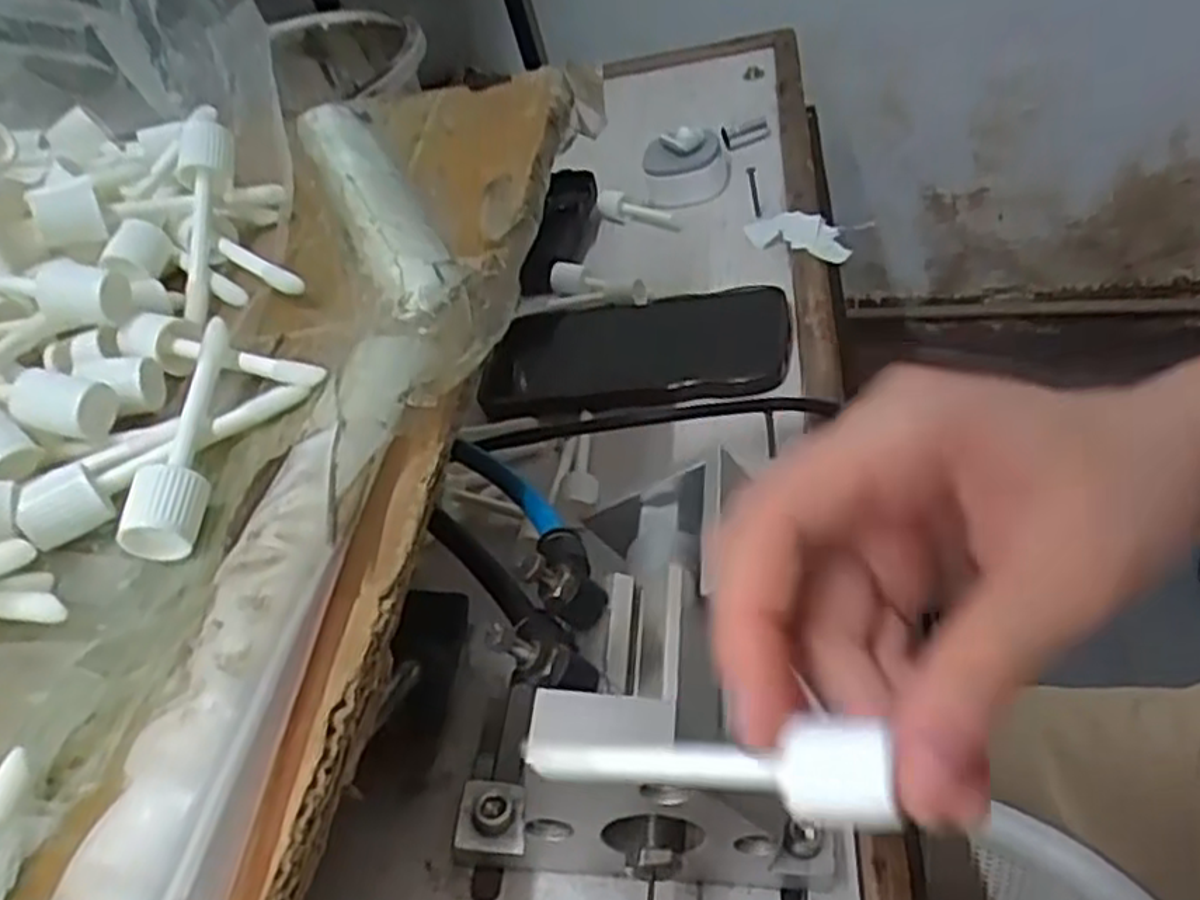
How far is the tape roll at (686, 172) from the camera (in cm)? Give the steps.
Opposite edges: (642, 167), (729, 167)
Real size ≈ 5.9 cm
Size in pixels = 729 - 642 = 87 px
Focal length ≈ 910 px
Depth = focal length × real size / size in pixels = 910 × 5.9 / 87 = 61.7 cm
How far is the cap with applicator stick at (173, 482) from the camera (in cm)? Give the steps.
Opposite edges: (222, 318), (148, 561)
Real size ≈ 7.4 cm
Size in pixels = √((222 - 148)² + (561 - 318)²) = 254 px
Depth = focal length × real size / size in pixels = 910 × 7.4 / 254 = 26.5 cm
